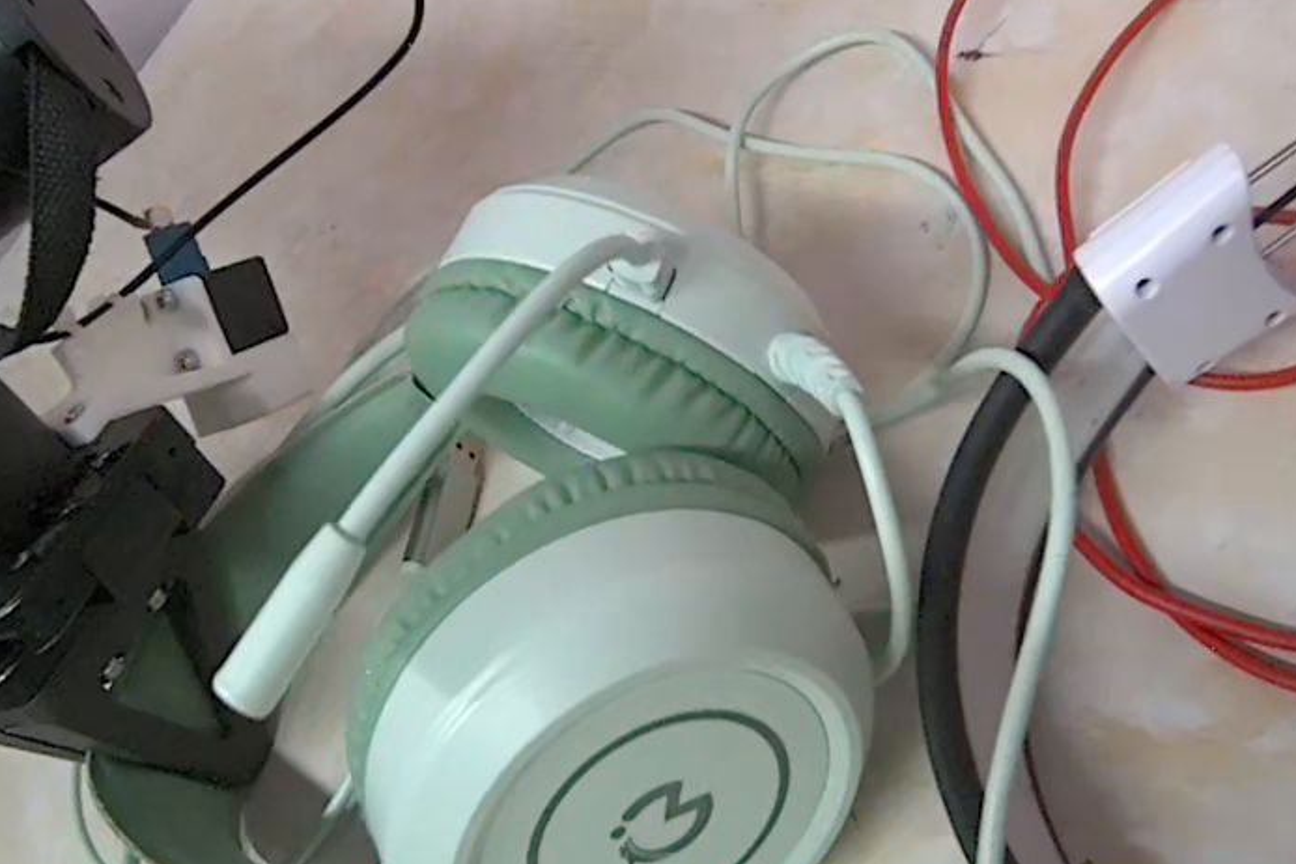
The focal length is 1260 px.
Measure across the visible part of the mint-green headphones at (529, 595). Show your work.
Physical span ≈ 11.6 cm
Edges: (243, 635), (822, 556)
Span in the image = √((822 - 243)² + (635 - 556)²) = 584 px
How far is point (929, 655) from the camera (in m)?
0.241
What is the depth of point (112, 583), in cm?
31.1
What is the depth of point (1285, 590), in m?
0.248
